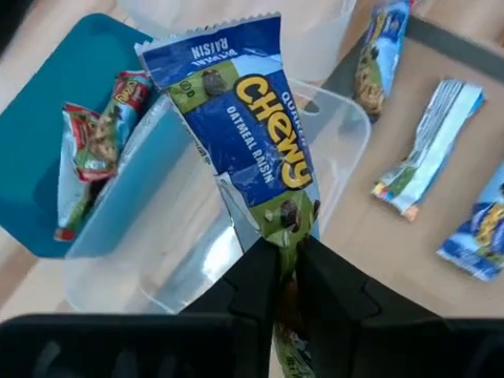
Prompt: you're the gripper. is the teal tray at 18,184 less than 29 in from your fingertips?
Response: yes

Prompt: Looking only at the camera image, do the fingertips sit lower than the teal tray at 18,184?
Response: yes

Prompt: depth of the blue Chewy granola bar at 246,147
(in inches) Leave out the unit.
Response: 4

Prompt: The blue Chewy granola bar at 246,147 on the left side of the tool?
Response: yes

